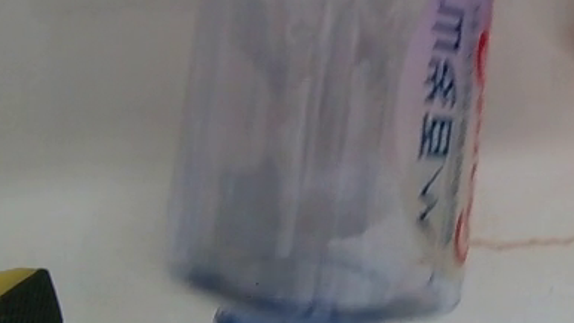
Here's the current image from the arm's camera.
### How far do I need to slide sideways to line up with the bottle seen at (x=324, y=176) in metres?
left: 0.003 m

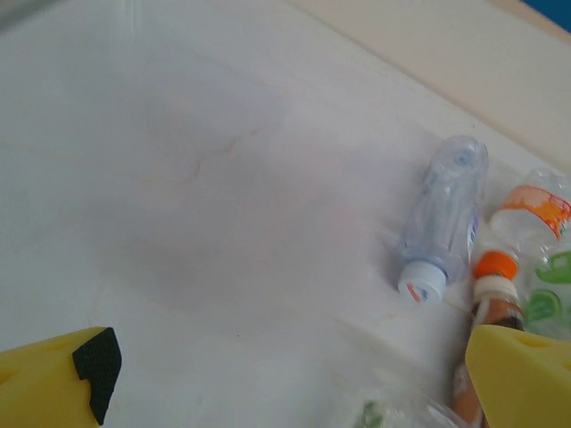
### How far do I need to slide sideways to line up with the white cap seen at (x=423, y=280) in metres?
right: 0.095 m

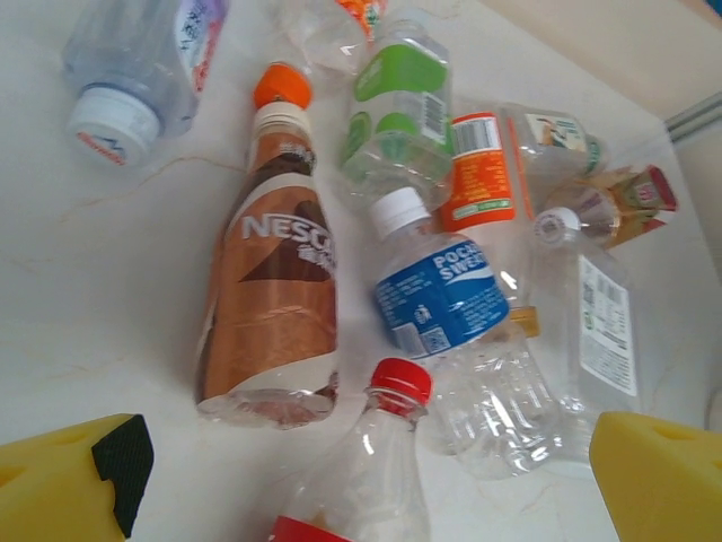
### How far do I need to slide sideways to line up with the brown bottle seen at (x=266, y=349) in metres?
left: 0.036 m

